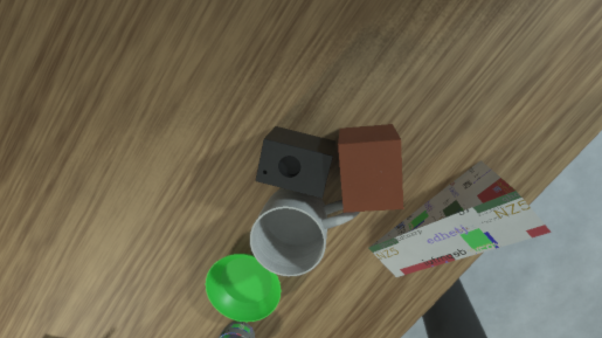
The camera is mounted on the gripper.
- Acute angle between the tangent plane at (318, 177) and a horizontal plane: 0 degrees
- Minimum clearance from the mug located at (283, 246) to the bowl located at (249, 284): 2.1 centimetres
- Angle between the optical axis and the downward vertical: 17 degrees
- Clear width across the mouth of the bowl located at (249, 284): 8.3 centimetres
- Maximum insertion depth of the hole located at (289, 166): 1.1 centimetres
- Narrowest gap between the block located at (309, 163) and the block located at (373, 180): 0.5 centimetres
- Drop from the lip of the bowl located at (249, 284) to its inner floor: 1.8 centimetres
